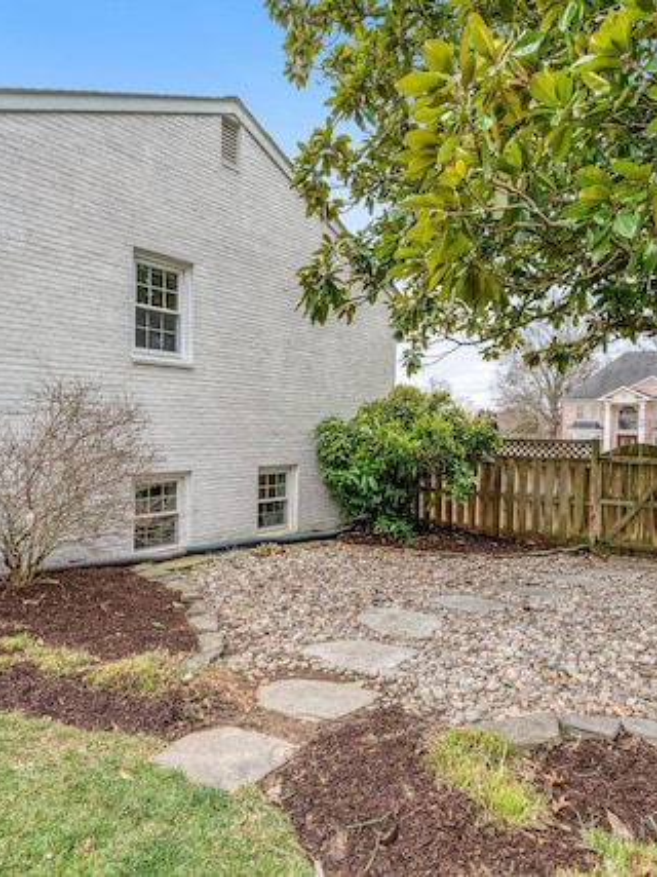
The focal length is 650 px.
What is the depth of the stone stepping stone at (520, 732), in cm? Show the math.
Opposite edges: (482, 728), (557, 717)
Real span ≈ 35.5 cm
Apparent span = √((557 − 482)² + (728 − 717)²) = 76 px
Depth = focal length × real span / apparent span = 650 × 35.5 / 76 = 303.6 cm
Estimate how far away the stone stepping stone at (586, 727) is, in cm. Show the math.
Opposite edges: (560, 723), (621, 729)
Real span ≈ 29.3 cm
Apparent span = √((621 − 560)² + (729 − 723)²) = 61 px
Depth = focal length × real span / apparent span = 650 × 29.3 / 61 = 312.2 cm
